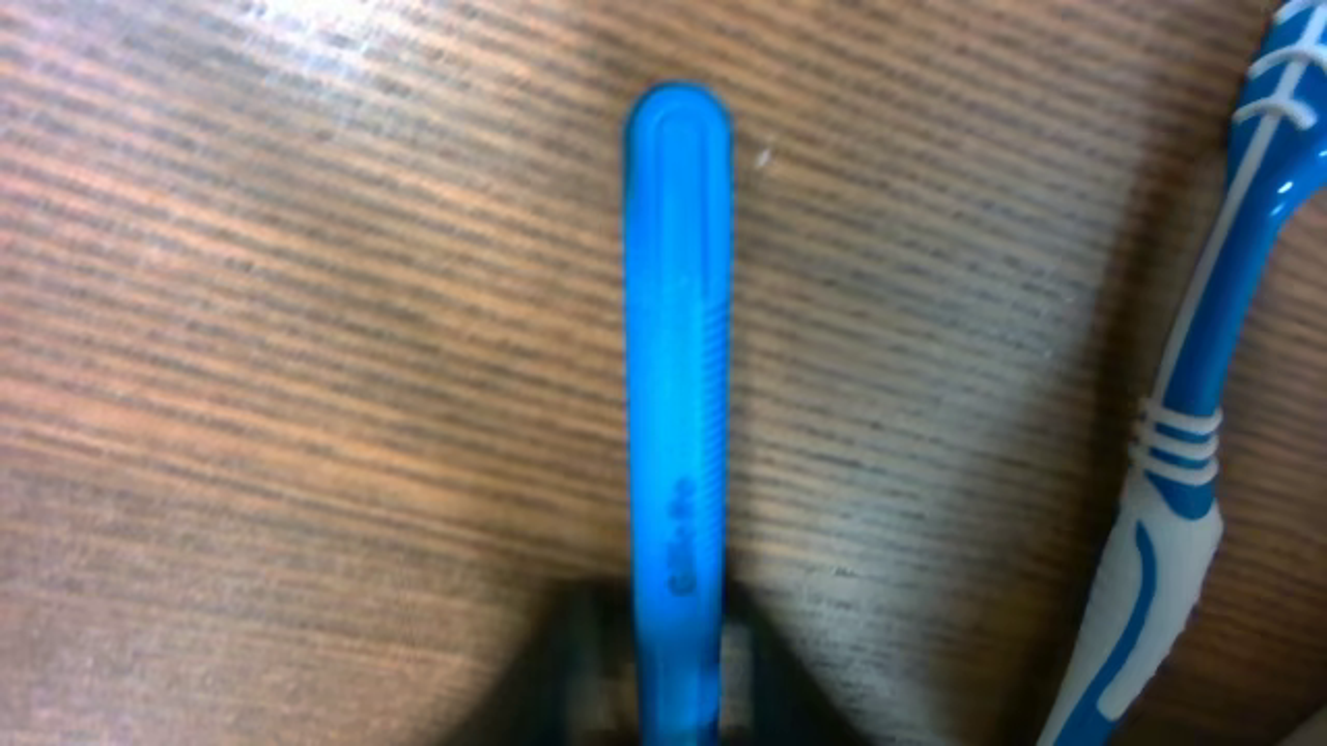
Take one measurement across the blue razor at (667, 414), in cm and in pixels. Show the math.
Physical size ≈ 1.1 cm
Edges: (629, 414), (726, 414)
Size in the image = 726 - 629 = 97 px
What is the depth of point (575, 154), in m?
0.072
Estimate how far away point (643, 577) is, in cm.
8.1
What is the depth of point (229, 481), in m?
0.086
